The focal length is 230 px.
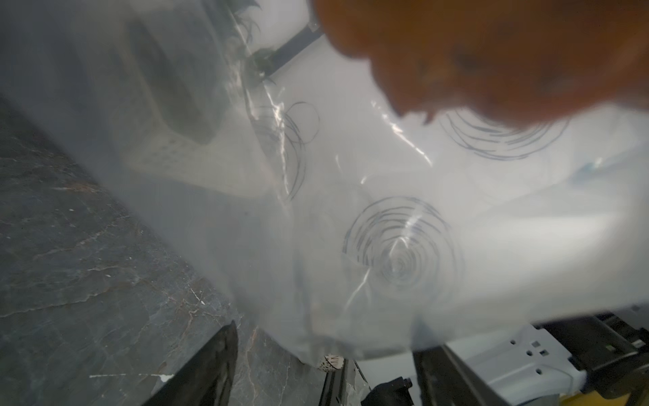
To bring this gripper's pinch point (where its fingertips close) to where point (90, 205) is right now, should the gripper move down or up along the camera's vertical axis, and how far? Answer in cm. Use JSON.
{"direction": "up", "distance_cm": 5.1}

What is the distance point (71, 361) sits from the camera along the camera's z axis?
0.519ft

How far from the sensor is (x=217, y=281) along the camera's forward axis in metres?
0.312

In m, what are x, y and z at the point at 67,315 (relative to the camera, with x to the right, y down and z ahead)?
(-0.190, 0.076, 0.168)

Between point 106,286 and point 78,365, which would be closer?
point 78,365

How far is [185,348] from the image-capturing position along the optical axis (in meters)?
0.232

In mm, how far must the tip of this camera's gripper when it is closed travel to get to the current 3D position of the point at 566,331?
367

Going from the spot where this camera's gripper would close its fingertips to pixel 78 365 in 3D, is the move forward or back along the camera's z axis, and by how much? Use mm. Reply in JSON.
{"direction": "forward", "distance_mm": 64}

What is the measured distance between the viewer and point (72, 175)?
224mm

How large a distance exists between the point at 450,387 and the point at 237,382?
28.2 cm

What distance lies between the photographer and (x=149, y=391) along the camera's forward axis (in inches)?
7.39

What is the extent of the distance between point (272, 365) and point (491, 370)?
292 millimetres

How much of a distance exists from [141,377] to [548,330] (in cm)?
45.7

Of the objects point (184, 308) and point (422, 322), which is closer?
point (422, 322)

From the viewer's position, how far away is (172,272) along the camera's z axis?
26.7 centimetres

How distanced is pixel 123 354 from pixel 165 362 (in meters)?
0.037

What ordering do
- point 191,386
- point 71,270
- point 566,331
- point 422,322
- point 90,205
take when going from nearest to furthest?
point 191,386, point 422,322, point 71,270, point 90,205, point 566,331

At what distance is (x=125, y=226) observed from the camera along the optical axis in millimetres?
245

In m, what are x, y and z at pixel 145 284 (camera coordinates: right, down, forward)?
(-0.181, 0.076, 0.231)

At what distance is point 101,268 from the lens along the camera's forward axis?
204mm

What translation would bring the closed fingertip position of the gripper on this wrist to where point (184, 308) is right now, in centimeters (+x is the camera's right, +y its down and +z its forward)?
(-15.6, 5.9, 16.1)

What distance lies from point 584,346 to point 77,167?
59.0 centimetres

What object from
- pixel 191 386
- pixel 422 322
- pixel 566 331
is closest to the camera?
pixel 191 386

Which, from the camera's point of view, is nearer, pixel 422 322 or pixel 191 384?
pixel 191 384

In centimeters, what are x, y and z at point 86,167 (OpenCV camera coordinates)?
(-25.2, -3.7, 24.1)

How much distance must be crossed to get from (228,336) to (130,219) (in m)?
0.248

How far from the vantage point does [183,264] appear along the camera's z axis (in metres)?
0.288
